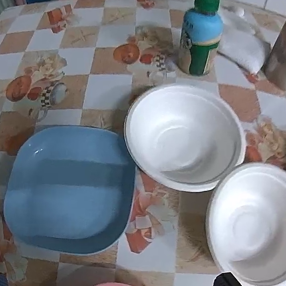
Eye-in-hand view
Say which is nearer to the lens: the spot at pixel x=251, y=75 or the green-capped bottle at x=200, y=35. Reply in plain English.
The green-capped bottle at x=200, y=35 is closest.
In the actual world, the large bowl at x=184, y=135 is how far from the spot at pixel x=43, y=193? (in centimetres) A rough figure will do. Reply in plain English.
Estimated: 18 cm.
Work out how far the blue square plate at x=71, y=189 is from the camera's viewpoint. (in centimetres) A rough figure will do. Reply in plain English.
The blue square plate at x=71, y=189 sits about 26 cm away.
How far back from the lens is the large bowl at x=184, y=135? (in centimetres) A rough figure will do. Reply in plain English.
Roughly 30 cm.
